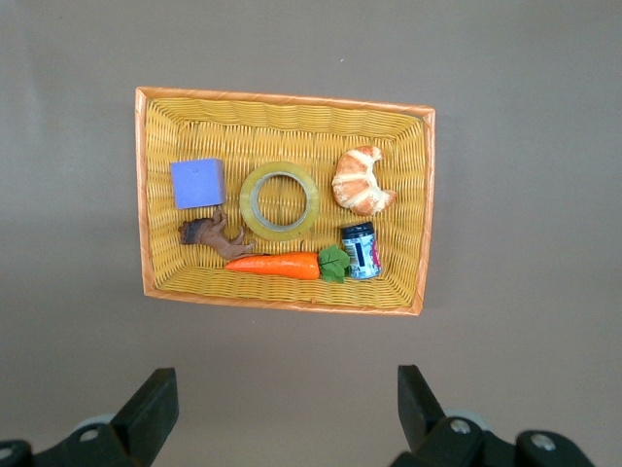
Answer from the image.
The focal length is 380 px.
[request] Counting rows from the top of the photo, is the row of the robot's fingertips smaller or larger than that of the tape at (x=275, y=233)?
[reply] larger
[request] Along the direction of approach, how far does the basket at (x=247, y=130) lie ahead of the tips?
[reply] 16.0 in
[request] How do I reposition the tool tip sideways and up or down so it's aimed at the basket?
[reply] left: 3.2 in, then up: 6.5 in
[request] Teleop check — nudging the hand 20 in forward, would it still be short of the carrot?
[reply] no
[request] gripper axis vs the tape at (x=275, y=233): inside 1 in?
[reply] no
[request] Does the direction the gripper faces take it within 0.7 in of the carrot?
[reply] no
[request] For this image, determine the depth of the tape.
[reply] 21.2 in
